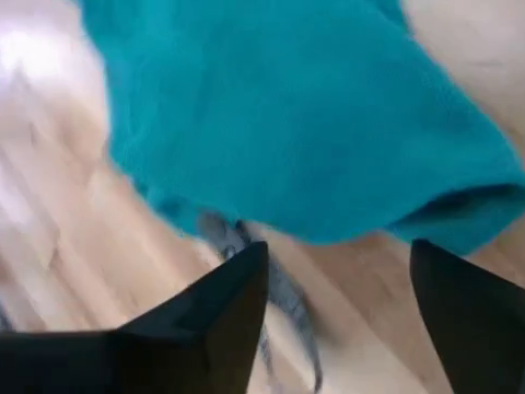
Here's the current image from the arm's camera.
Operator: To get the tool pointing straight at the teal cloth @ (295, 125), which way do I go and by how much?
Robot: 16mm to the left and 37mm up
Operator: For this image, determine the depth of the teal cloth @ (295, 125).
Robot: 121mm
